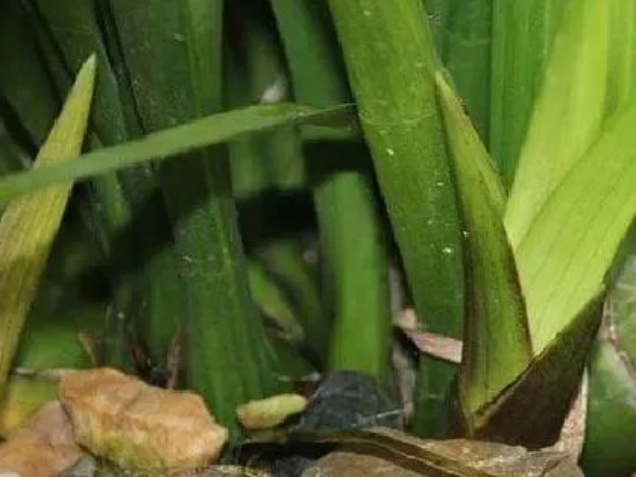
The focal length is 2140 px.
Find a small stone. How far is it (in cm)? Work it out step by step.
Position in the image: (140, 423)
Endpoints: (61, 394), (220, 450)
Span in the image = √((220 - 61)² + (450 - 394)²) = 169 px
Real span ≈ 2.3 cm
Distance = focal length × real span / span in the image = 2140 × 2.3 / 169 = 29.1 cm
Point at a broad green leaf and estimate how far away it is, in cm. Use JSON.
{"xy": [82, 167], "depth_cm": 24.1}
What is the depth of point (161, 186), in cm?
28.9
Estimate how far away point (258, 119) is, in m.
0.259
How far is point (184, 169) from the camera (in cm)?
28.6
